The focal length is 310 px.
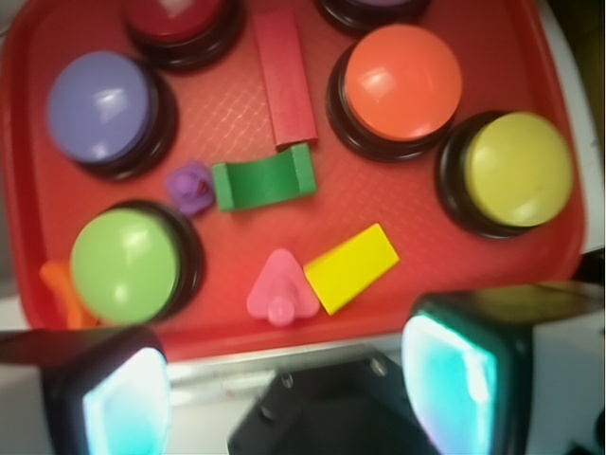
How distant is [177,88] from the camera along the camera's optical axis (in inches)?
8.63

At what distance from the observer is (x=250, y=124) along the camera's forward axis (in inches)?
8.60

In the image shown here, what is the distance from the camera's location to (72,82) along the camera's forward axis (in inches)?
7.43

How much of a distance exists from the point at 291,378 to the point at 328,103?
18.6 cm

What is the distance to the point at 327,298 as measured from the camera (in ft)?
0.639

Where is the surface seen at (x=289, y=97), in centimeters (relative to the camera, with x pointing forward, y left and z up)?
(20.5, -0.1, 8.9)

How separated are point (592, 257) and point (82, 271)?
14.60 inches

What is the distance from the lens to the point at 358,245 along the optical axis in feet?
0.685

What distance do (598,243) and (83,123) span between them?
38.6 centimetres

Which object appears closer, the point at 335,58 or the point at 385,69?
the point at 385,69

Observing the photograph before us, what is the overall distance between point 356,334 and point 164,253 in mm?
135

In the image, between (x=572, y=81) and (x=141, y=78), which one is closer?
(x=141, y=78)

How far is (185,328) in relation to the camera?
22.0cm

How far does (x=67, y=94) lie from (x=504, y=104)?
0.302m

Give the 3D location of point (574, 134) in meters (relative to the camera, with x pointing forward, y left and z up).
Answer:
(0.206, -0.208, 0.071)

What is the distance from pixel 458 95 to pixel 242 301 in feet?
0.629

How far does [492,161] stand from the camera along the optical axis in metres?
0.182

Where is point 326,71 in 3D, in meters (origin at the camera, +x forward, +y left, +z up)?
(0.217, -0.027, 0.113)

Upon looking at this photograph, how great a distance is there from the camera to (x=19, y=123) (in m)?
0.217

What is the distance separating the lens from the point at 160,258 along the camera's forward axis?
0.625 ft
